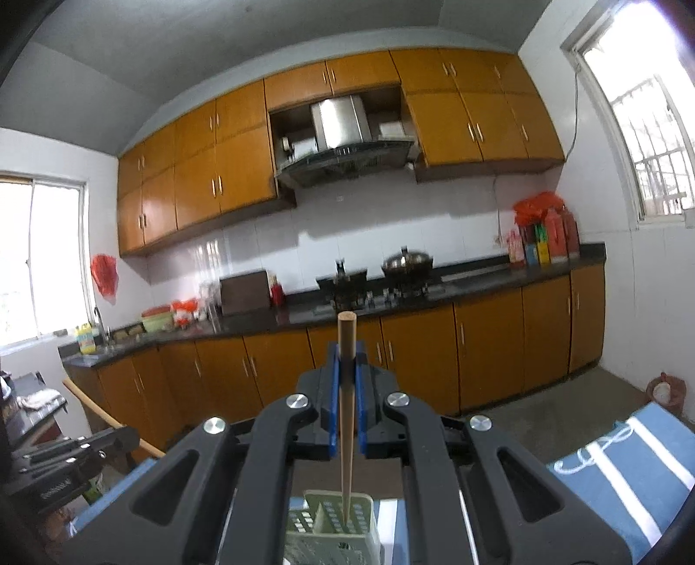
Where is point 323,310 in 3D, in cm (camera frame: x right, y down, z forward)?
(-13.0, 15.3, 152.2)

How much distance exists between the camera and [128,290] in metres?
1.81

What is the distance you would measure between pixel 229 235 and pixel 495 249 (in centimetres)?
205.3

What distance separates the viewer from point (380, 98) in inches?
60.25

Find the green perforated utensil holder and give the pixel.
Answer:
(332, 528)

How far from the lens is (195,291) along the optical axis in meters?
2.05

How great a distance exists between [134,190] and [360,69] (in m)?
2.03

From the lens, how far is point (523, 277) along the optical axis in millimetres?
1256

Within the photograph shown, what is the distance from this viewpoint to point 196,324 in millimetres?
1809

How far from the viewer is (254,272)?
1.93m

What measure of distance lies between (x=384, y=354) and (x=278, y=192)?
3.721ft

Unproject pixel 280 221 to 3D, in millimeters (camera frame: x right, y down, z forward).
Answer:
(-488, -459, 1906)

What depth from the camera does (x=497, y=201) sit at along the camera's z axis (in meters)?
1.70

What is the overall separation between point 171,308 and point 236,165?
4.383ft

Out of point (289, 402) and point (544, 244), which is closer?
point (289, 402)

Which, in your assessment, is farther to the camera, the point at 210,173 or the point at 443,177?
the point at 443,177

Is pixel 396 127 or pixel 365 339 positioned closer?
pixel 365 339

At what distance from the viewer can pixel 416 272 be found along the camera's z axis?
1.49m

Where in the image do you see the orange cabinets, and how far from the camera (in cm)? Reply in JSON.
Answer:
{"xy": [487, 348], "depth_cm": 126.3}
